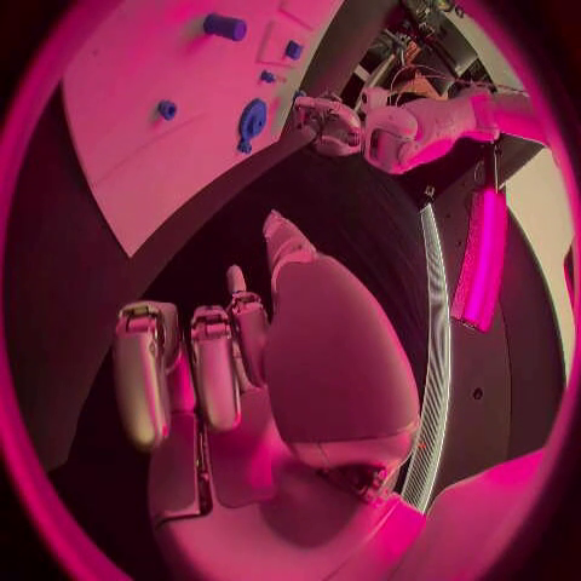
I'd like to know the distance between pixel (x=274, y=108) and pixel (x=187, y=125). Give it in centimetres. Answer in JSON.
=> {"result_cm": 19.9}
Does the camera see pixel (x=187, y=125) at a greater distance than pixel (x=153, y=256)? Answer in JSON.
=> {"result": false}
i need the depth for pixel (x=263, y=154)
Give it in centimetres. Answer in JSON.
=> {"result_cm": 35.1}
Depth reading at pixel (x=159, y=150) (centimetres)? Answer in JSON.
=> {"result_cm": 11.4}
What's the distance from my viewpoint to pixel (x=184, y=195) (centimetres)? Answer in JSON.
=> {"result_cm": 20.3}
